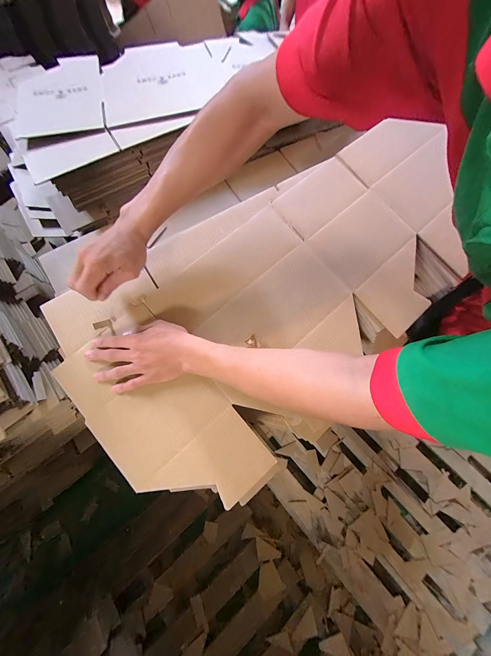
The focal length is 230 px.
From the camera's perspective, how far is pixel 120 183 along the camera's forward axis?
536 mm

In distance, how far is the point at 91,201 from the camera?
0.533 meters

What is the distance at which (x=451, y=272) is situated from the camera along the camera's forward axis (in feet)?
1.558

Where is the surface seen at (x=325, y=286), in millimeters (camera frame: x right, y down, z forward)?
(150, -78, 439)

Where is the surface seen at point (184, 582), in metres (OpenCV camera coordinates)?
(-0.246, 1.033, 0.938)

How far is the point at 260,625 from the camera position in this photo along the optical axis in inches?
37.05

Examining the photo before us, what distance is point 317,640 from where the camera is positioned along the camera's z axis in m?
0.931

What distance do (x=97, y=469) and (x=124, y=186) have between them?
1.423 m

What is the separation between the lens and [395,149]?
513 mm

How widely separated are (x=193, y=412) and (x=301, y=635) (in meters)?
1.277

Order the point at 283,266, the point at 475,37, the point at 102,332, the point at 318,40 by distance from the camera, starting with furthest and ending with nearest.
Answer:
the point at 283,266, the point at 102,332, the point at 318,40, the point at 475,37

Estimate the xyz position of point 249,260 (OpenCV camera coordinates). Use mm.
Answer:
(7, -127, 435)

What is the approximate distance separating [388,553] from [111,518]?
1.297 m

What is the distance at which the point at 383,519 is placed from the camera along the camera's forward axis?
104.5 cm

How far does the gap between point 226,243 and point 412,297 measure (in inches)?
14.68

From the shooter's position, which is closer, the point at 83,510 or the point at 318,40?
the point at 318,40

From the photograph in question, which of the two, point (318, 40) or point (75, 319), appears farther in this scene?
point (75, 319)

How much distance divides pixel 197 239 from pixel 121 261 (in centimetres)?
15.1

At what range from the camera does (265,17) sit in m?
1.341

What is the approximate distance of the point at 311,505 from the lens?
3.441ft

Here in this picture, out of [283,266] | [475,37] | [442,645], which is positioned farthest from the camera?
[442,645]

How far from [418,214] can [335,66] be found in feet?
1.255

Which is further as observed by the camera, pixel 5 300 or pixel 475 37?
pixel 5 300
